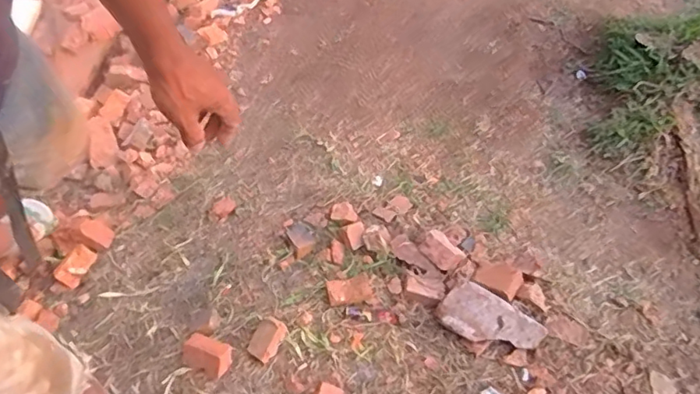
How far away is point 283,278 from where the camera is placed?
1.080 meters

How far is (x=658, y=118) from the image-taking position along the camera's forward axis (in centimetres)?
114.6

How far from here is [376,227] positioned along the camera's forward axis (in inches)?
43.75

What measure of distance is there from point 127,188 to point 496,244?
817 mm

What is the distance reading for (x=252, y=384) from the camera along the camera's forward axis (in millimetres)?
984

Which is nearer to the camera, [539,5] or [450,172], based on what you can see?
[450,172]

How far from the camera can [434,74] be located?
136.0cm

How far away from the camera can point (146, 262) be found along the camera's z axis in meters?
1.155

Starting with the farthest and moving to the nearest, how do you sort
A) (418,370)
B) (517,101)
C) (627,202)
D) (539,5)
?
(539,5)
(517,101)
(627,202)
(418,370)

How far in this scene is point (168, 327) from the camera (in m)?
1.055

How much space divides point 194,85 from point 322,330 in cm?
60.6

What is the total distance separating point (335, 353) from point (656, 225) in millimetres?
693

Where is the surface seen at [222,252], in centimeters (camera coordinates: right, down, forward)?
(-26.1, 11.4, 113.3)

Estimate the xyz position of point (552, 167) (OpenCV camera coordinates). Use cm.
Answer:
(43.7, -6.3, 119.4)

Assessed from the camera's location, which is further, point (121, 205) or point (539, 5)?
point (539, 5)

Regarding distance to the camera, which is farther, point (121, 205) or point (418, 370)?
point (121, 205)

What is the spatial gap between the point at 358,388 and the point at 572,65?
925 mm

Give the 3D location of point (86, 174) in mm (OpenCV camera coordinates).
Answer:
(-606, -51, 1272)

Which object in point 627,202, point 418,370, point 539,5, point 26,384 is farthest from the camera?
point 539,5

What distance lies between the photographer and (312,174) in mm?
1213

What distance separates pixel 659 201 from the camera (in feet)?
3.662

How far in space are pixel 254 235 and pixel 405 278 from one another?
325 millimetres

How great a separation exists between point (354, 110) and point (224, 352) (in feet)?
2.024
